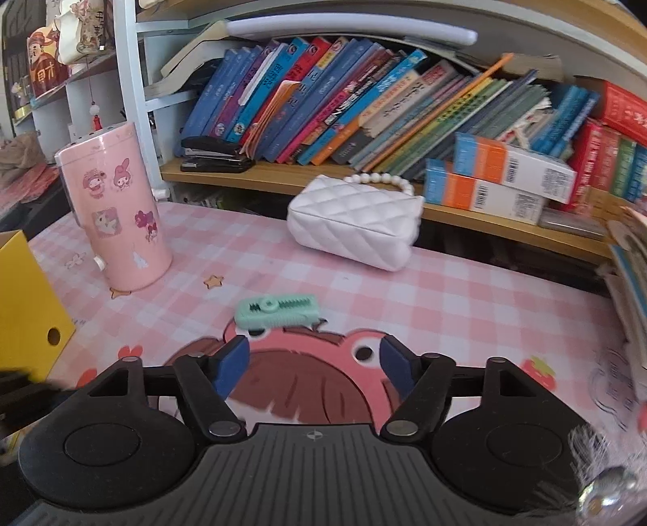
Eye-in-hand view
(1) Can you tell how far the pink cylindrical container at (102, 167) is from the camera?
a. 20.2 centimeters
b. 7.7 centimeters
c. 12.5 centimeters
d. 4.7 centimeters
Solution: a
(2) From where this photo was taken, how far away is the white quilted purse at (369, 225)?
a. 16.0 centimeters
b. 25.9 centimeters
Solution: b
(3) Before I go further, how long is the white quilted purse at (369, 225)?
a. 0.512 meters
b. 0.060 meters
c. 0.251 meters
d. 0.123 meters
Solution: d
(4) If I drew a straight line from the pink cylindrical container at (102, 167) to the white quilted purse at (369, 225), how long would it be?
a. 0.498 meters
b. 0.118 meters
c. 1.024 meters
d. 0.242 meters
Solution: d
